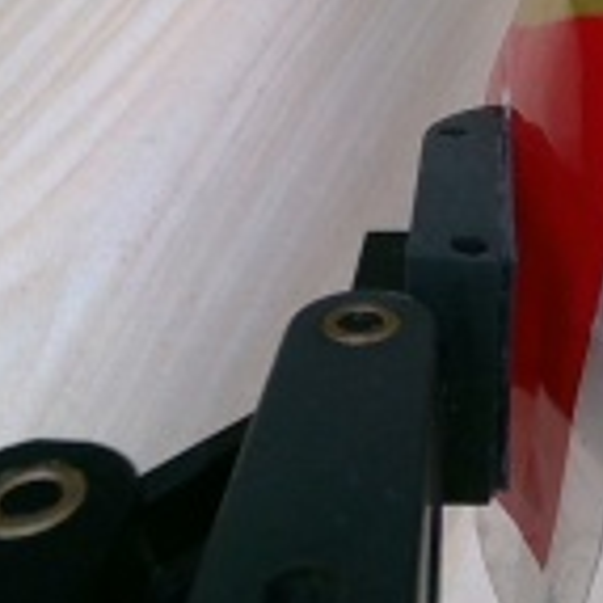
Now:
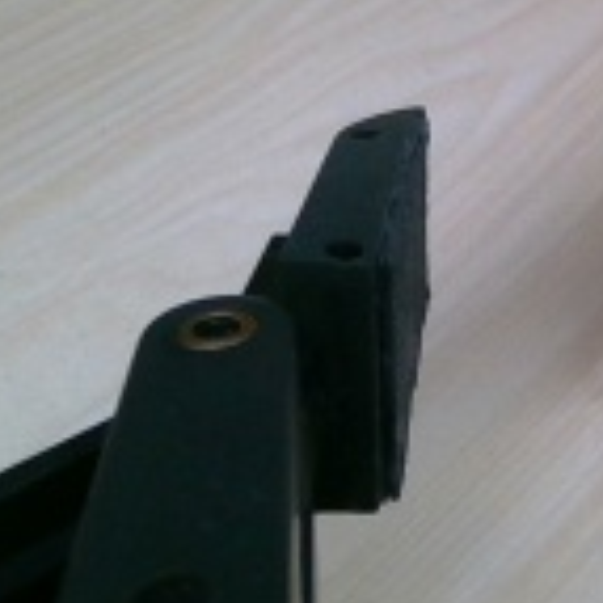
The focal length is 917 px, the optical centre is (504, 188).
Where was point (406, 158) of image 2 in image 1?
on the gripper
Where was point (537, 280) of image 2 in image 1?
hidden
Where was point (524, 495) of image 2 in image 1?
out of view
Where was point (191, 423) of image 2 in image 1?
on the gripper
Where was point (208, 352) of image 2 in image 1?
on the gripper
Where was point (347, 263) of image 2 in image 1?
on the gripper
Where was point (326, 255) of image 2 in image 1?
on the gripper
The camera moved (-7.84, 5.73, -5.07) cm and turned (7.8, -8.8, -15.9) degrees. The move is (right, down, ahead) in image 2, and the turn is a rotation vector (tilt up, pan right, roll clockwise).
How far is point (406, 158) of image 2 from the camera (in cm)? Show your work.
Same point in image 1: it moves with the camera, so can't triangulate
Depth by eye ≈ 10.5 cm
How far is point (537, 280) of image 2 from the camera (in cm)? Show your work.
Same point in image 1: hidden, so can't triangulate
Depth by eye ≈ 24.7 cm
